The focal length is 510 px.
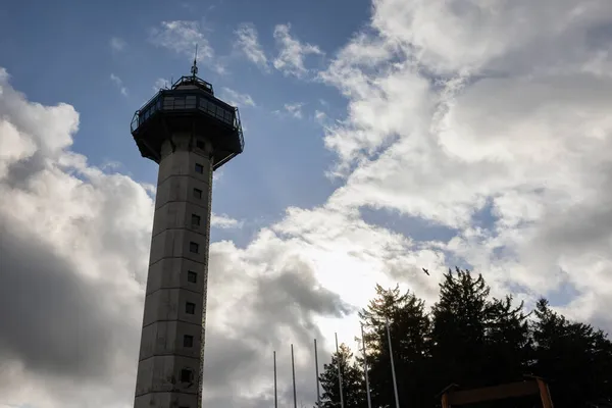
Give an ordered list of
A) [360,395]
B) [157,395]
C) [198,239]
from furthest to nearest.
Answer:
[360,395] > [198,239] > [157,395]

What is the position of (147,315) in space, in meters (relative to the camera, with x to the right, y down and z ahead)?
(-16.32, 11.50, 52.06)

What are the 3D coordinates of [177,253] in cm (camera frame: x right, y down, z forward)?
(-1351, 522, 5338)

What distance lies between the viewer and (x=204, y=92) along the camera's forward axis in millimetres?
64125

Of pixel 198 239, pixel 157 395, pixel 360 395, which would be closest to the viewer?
pixel 157 395

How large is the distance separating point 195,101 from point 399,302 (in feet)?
125

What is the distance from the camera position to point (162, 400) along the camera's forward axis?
46.5 m

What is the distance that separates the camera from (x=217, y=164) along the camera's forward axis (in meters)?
67.8

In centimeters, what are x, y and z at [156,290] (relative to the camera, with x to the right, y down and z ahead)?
(-1538, 887, 5206)

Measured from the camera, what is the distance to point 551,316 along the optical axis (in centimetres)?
6175

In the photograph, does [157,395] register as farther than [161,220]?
No

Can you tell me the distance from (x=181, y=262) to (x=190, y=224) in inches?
185

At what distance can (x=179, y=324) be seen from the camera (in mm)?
49969

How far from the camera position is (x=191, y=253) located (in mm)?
54250

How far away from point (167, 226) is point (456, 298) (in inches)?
1364

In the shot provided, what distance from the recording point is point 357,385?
2795 inches

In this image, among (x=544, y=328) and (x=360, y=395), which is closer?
(x=544, y=328)

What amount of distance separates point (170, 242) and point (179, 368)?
43.2ft

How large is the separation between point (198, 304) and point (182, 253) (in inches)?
221

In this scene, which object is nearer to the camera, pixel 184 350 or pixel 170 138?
pixel 184 350

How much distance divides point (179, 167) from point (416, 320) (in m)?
36.0

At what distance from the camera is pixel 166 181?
192 feet

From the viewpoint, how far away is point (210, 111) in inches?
2448
